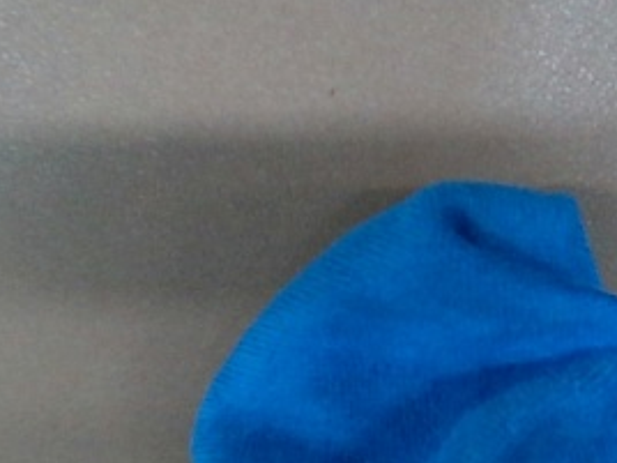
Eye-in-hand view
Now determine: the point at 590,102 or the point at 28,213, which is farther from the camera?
It would be the point at 28,213.
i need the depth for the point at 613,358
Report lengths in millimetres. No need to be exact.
126 millimetres, roughly.
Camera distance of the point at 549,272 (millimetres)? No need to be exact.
That's 131 millimetres.
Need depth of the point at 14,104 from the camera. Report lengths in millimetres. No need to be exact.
154 millimetres from the camera.
